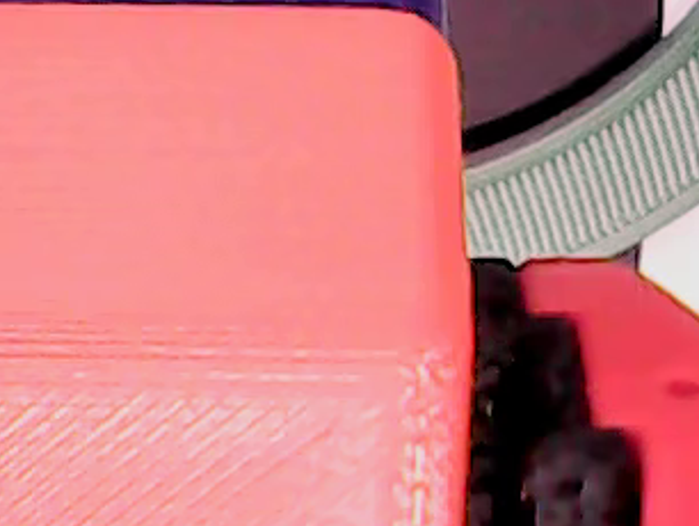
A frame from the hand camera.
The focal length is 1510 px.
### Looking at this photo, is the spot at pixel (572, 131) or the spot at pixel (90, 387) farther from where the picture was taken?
The spot at pixel (572, 131).

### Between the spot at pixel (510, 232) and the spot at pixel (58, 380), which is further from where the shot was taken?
The spot at pixel (510, 232).

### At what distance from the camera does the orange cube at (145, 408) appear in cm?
10 centimetres.

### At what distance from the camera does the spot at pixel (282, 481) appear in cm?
10 centimetres.

